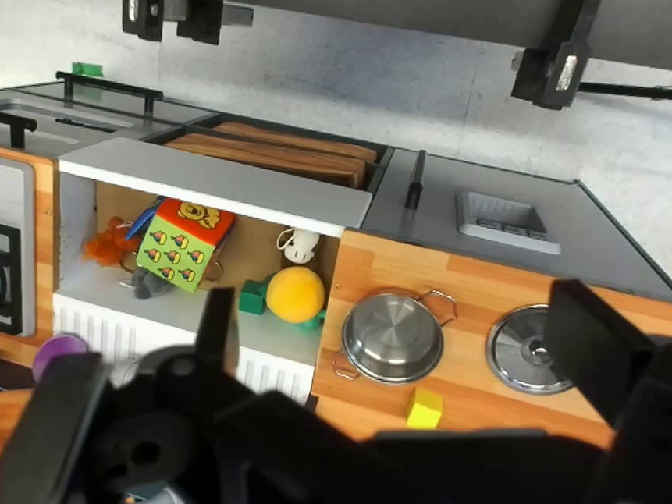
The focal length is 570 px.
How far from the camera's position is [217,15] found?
47.5cm

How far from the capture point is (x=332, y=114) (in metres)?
1.14

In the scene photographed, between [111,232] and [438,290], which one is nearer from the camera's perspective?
[438,290]

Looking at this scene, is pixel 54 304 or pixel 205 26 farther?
pixel 54 304

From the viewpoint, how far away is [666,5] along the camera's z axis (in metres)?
0.36

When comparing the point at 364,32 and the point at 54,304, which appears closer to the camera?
the point at 54,304

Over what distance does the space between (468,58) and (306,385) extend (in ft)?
2.30

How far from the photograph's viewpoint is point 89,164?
0.65 metres

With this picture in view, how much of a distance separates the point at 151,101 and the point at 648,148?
2.951 feet

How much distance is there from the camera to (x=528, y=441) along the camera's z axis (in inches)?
3.62

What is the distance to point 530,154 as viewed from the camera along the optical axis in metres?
1.10

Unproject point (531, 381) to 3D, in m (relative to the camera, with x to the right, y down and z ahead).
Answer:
(0.196, 0.131, 0.590)

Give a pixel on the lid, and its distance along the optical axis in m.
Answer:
[519, 349], 0.581 m

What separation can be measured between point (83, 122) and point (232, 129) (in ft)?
0.86

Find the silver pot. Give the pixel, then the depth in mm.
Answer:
(392, 337), 597 mm

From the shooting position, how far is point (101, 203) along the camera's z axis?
2.409 ft

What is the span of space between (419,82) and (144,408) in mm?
1056

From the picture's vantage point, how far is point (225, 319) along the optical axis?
13.1 cm

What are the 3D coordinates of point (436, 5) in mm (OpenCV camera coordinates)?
(67, -165, 387)
